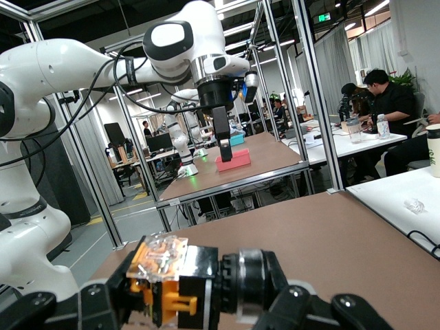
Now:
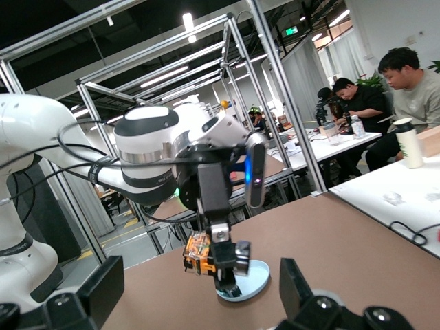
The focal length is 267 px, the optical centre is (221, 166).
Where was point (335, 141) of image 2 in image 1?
[357, 138]
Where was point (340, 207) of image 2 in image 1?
[356, 208]
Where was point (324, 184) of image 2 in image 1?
[341, 182]
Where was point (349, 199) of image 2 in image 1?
[367, 200]
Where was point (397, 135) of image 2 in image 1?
[428, 140]
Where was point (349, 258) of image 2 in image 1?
[362, 262]
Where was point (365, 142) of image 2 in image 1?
[388, 143]
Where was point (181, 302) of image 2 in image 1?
hidden
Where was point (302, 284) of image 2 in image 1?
on the gripper
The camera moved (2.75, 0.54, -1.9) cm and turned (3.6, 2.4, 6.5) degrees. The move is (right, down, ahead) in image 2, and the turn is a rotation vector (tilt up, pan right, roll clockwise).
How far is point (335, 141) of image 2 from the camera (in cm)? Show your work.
Match in image 1: (357, 138)
Lens distortion: small
Without the rotation = (357, 138) rotated by (-3.6, -2.4, -6.5) degrees = (339, 141)
Parallax in x = 339 - 335 = 4 px, too small to triangulate
Depth ≈ 224.9 cm
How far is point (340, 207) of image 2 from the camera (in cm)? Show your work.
Match in image 1: (356, 208)
Lens distortion: small
Without the rotation = (356, 208) rotated by (-3.6, -2.4, -6.5) degrees = (348, 209)
Parallax in x = 348 - 340 = 8 px, too small to triangulate
Depth ≈ 111.7 cm
